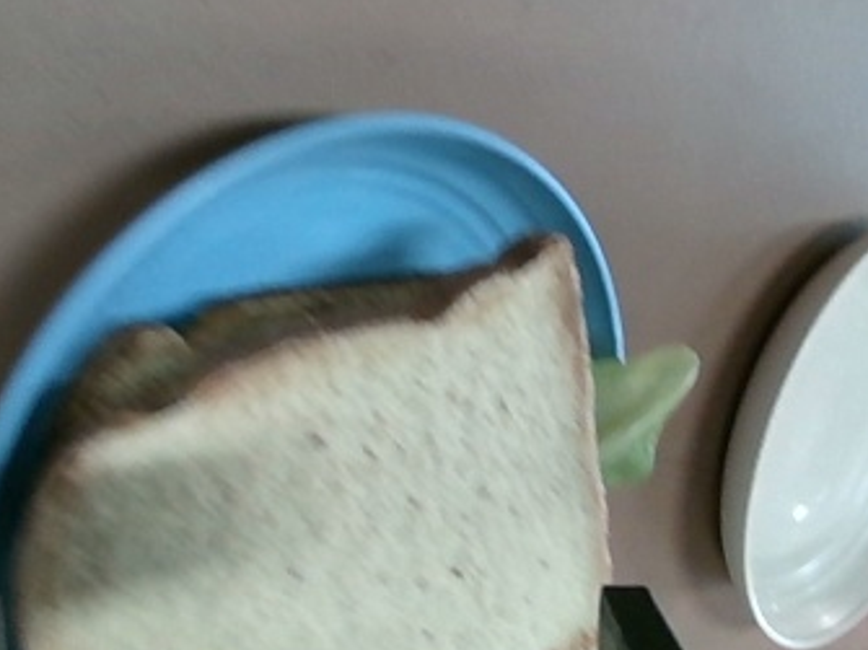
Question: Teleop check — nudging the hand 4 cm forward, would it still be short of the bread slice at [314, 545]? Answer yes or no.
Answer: Yes

